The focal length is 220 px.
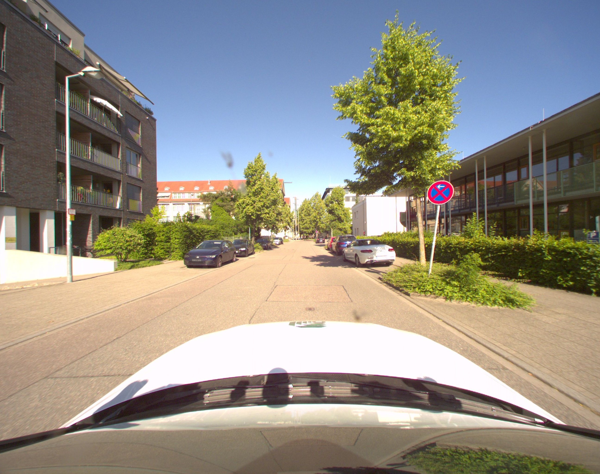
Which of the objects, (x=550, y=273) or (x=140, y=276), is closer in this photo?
(x=550, y=273)

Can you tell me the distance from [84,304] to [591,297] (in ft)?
37.7

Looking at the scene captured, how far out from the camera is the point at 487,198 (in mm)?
16280

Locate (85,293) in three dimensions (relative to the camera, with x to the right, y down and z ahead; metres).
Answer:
(-6.25, 1.63, 6.44)

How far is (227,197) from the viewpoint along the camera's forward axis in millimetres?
37716

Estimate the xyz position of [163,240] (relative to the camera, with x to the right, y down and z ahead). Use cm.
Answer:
(-969, 35, 1548)

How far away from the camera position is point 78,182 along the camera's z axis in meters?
15.4

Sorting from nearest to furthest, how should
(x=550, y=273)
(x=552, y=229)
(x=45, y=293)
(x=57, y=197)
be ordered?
(x=550, y=273) → (x=45, y=293) → (x=57, y=197) → (x=552, y=229)

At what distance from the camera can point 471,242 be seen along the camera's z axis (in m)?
8.69

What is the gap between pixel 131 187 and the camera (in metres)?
19.0

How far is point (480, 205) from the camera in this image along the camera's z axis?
17.1 meters

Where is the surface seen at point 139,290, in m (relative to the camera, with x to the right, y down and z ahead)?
(-5.04, 1.67, 6.87)

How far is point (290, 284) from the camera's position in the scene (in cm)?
727

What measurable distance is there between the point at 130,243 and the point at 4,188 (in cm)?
608

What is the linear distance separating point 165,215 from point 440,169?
18645 millimetres

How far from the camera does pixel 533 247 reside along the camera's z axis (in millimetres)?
6365

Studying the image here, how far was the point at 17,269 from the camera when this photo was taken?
10.9 meters

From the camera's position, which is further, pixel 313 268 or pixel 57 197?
pixel 57 197

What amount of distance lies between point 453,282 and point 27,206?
63.2ft

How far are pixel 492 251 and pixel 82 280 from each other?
586 inches

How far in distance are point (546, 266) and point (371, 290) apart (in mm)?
4544

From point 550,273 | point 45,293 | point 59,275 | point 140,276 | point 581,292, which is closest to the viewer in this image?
point 581,292

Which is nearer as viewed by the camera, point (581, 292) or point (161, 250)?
point (581, 292)
